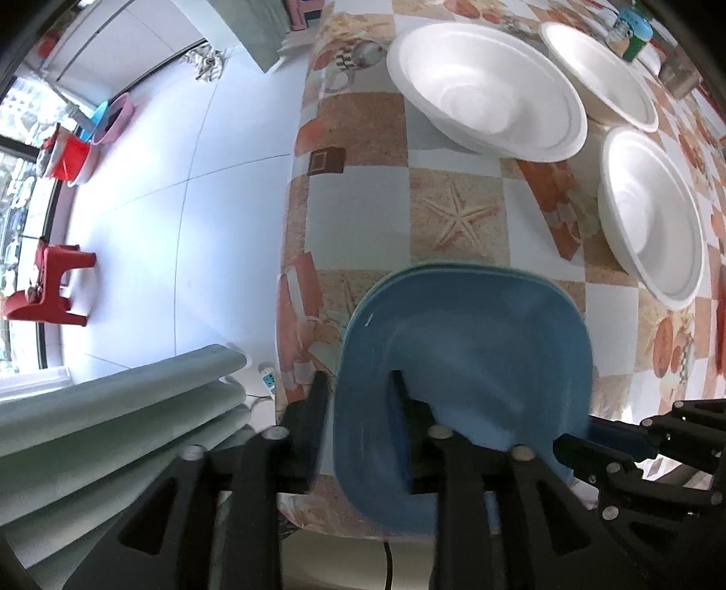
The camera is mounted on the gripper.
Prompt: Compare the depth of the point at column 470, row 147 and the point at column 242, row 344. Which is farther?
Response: point at column 242, row 344

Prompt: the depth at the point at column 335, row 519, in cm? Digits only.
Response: 15.1

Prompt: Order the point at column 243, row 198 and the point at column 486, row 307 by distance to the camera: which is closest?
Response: point at column 486, row 307

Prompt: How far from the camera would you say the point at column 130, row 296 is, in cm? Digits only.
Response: 80.5

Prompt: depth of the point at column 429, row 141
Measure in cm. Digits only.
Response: 14.7

